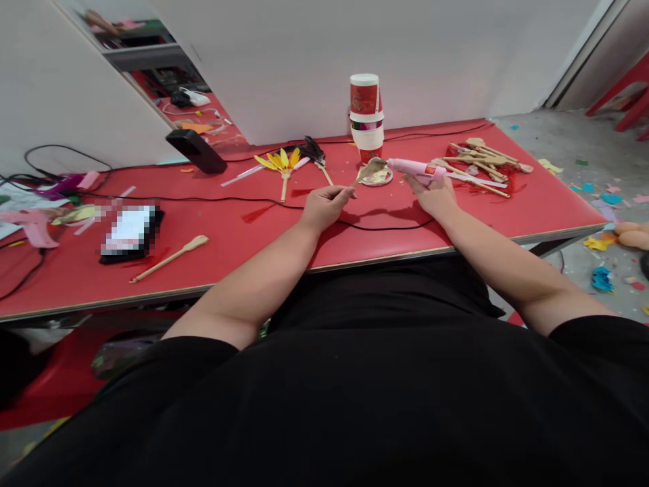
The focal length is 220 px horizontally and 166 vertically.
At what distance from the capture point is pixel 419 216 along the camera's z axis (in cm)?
44.2

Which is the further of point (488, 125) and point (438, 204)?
point (488, 125)

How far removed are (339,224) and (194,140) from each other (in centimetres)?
45.0

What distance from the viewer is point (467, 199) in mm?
440

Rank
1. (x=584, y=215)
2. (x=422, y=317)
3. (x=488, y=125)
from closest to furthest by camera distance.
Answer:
(x=422, y=317)
(x=584, y=215)
(x=488, y=125)

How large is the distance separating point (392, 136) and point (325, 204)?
443 mm

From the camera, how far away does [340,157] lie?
634mm

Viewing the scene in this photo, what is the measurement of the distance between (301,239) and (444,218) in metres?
0.263

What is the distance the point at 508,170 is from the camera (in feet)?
1.485

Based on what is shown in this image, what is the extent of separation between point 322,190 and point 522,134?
7.408 ft

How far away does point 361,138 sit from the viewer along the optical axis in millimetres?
501

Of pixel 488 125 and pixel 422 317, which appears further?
pixel 488 125

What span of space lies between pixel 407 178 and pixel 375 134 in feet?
0.645

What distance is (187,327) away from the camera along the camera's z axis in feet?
1.079

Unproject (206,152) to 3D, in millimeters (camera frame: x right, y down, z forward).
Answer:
(-288, -308, 655)

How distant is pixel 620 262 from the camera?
2.636 feet

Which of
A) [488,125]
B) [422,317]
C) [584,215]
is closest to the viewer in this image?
[422,317]

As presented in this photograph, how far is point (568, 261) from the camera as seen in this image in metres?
0.884

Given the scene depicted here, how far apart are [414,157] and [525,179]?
0.950 ft

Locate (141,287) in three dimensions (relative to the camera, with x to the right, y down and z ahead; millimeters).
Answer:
(-334, 112, 524)

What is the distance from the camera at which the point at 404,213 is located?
45.9 centimetres

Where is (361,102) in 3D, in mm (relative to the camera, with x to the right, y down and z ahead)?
(75, -369, 428)
